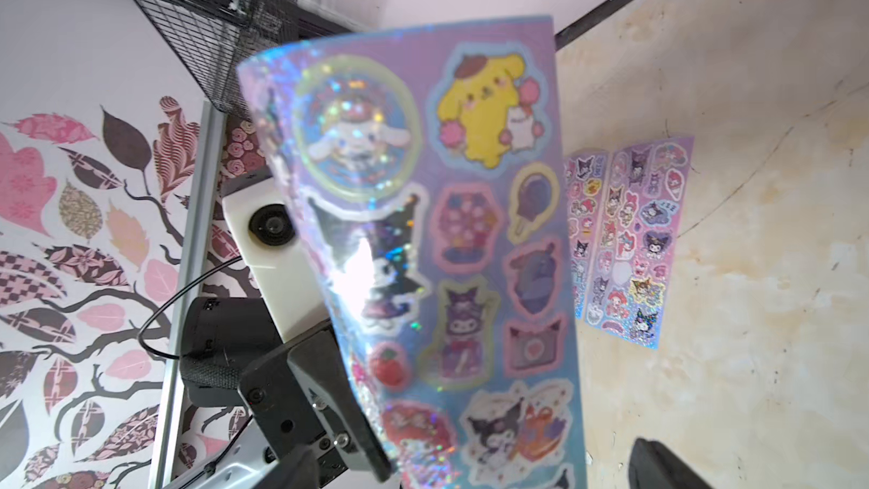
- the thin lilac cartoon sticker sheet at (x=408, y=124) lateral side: left
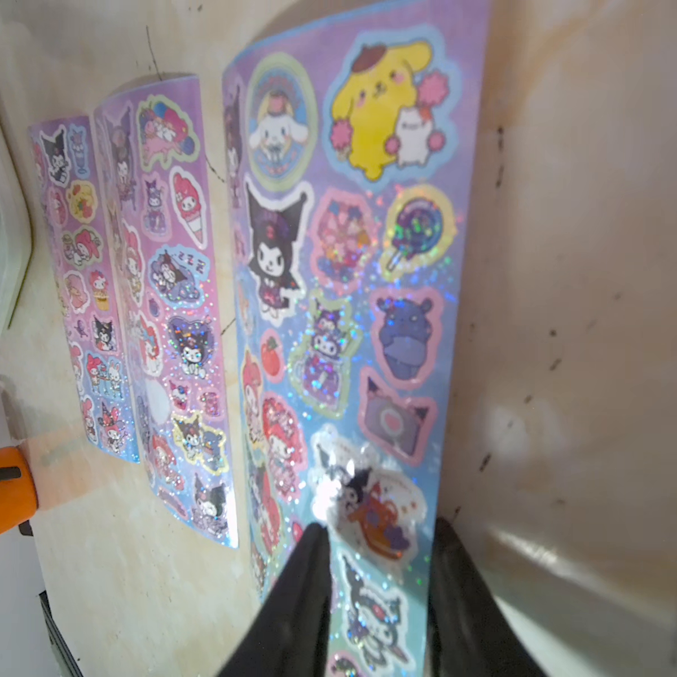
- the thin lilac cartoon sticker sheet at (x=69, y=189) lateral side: left
